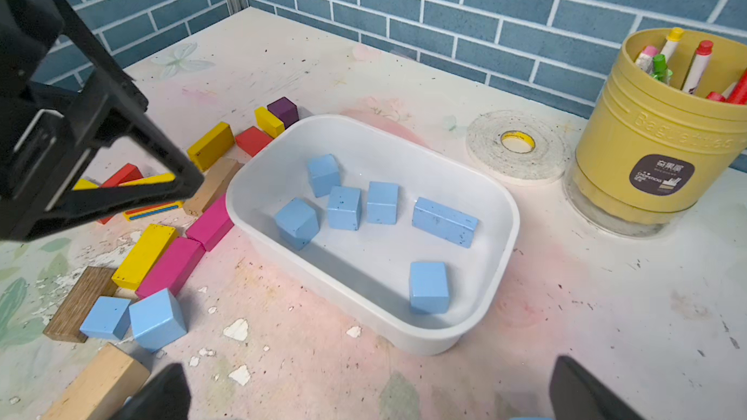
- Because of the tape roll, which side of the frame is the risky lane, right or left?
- right
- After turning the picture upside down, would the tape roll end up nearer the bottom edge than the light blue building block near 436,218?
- yes
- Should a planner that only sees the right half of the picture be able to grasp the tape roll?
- yes
